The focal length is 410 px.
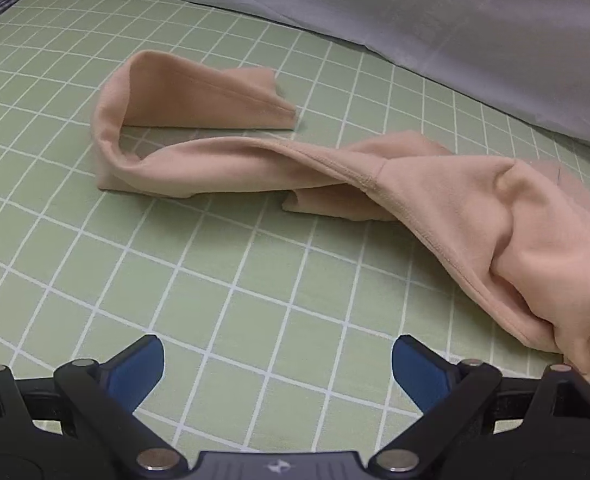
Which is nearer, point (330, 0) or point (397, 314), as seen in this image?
point (397, 314)

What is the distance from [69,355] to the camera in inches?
8.34

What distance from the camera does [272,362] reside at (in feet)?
0.775

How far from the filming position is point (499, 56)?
38.4 cm

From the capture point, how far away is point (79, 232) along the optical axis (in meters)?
0.254

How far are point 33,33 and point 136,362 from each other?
473 mm

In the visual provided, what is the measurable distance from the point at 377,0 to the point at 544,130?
26.5 cm

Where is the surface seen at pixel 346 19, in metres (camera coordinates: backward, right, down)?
(-0.416, 0.062, -0.253)

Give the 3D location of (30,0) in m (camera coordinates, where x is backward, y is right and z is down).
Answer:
(-0.413, -0.375, -0.347)

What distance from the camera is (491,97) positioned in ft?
1.389

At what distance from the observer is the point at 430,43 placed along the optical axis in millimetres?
410

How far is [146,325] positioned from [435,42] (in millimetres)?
414

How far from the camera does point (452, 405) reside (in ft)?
0.252

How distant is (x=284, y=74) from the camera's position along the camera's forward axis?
38.2cm

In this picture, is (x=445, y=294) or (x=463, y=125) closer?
(x=445, y=294)

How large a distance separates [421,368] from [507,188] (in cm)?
17.8

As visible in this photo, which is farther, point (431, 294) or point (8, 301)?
point (431, 294)

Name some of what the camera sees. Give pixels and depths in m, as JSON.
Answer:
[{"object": "peach garment", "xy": [387, 187], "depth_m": 0.233}, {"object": "green grid mat", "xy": [60, 231], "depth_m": 0.252}]
